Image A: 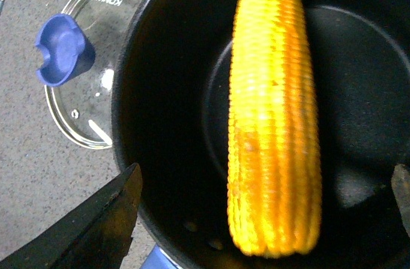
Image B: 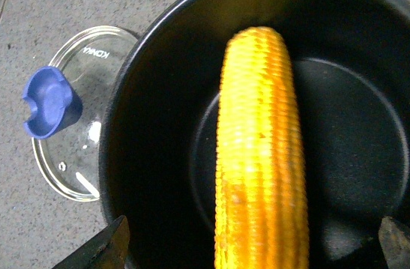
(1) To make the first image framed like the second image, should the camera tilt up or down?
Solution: up
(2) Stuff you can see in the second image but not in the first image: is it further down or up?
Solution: up
